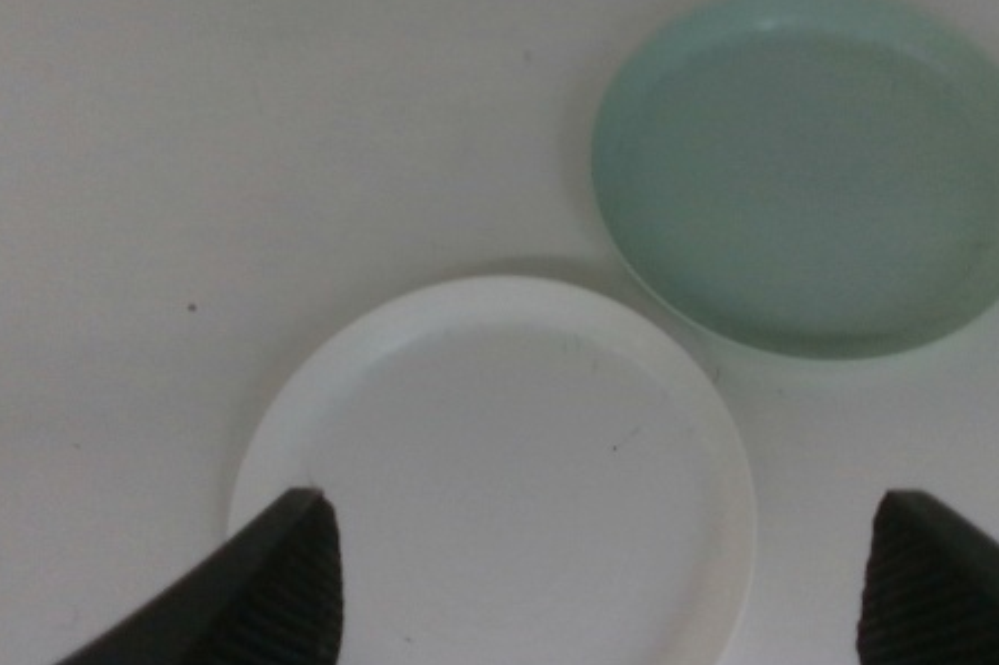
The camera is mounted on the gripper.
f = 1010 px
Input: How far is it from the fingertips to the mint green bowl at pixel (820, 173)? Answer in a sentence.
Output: Distance from the claw tips to the mint green bowl at pixel (820, 173) is estimated at 346 mm.
